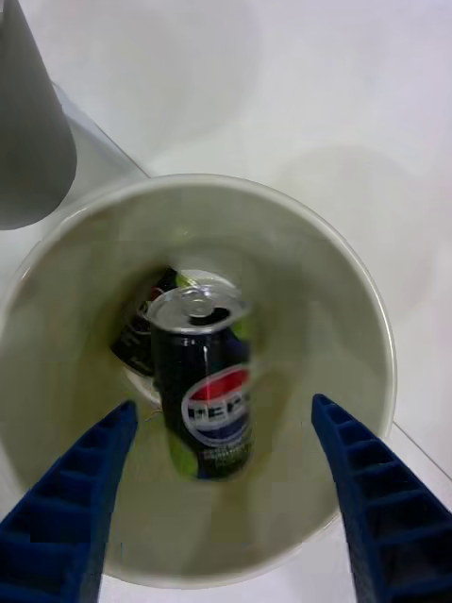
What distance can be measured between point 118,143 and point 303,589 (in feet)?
1.803

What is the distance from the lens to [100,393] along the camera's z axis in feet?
0.988

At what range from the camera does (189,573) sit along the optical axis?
185 mm

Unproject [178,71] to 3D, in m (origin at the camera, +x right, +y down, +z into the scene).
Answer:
(-0.053, -0.259, 0.413)

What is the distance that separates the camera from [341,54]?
439 millimetres

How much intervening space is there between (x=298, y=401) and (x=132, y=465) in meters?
0.130

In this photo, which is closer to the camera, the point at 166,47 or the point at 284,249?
the point at 284,249

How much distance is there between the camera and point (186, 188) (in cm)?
18.8

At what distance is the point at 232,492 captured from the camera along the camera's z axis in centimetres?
24.6

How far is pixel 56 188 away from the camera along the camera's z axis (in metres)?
0.354

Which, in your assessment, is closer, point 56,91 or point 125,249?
point 125,249

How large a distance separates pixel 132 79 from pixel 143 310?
0.854ft

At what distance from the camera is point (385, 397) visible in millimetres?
198

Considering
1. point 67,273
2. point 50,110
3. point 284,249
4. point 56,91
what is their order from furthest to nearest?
point 56,91 > point 50,110 > point 284,249 > point 67,273

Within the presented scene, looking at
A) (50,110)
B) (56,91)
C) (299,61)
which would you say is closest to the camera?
(50,110)

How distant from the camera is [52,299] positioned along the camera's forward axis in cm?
21.2

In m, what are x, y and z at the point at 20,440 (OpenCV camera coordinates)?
(-0.104, 0.070, 0.184)

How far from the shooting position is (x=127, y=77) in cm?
40.6

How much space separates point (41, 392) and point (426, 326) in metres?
0.415

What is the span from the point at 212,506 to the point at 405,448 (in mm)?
304

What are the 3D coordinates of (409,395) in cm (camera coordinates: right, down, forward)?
(21.7, 11.2, 43.9)

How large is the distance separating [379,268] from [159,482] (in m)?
0.336
